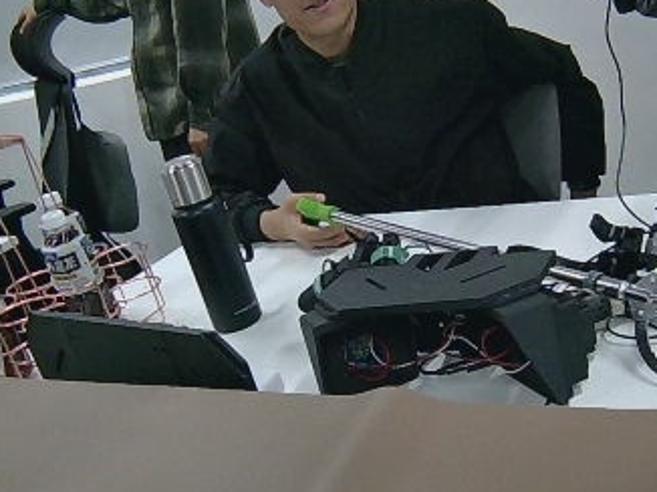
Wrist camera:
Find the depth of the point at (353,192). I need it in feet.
5.6 feet

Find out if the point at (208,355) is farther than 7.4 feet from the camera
no

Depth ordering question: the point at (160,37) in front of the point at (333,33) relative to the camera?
no

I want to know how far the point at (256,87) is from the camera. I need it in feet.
5.6 feet

